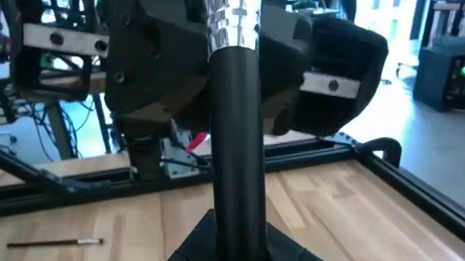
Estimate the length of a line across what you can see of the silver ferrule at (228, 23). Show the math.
Actual size ≈ 1.3 cm
Edges: (207, 23), (259, 23)
Size in the image = 259 - 207 = 52 px
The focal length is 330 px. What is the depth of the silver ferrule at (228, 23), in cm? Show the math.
Distance = focal length * actual size / size in the image = 330 * 1.3 / 52 = 8.2 cm
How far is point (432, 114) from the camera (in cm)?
283.8
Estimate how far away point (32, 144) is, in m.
2.165
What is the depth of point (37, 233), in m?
0.477
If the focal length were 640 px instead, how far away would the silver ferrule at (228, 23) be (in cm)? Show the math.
Distance = focal length * actual size / size in the image = 640 * 1.3 / 52 = 16.0 cm
